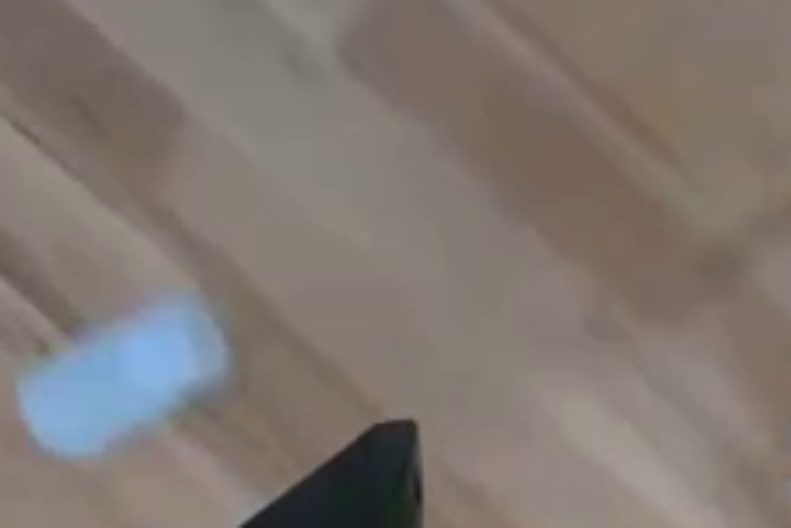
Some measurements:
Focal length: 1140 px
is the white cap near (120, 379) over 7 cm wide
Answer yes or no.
no
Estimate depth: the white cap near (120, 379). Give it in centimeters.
38.6 cm
